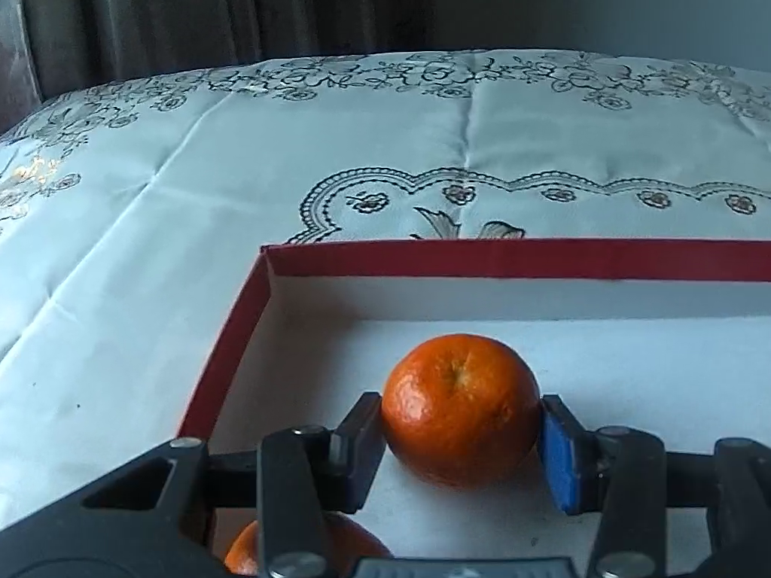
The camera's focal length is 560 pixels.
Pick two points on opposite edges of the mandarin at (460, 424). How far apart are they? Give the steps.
Physical size ≈ 3.9 cm
Endpoints: (457, 487), (465, 334)
Size in the image = √((465 − 457)² + (487 − 334)²) = 153 px
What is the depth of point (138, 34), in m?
0.563
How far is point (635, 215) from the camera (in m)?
0.275
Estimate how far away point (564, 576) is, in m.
0.059
